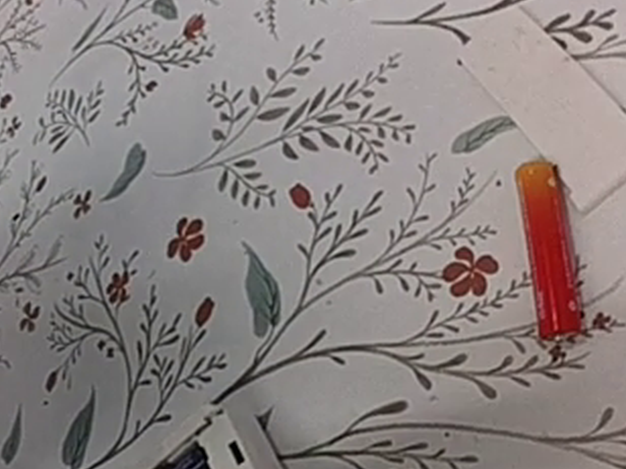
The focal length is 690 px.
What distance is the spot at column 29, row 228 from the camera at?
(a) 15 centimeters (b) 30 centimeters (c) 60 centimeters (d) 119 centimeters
b
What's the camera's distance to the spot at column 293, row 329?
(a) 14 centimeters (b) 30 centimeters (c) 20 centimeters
c
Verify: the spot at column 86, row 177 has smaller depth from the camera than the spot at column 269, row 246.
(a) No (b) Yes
a
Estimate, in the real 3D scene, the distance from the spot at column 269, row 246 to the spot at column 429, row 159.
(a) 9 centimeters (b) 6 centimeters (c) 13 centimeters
b
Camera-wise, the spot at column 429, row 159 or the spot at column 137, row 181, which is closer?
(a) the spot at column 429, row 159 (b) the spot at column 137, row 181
a
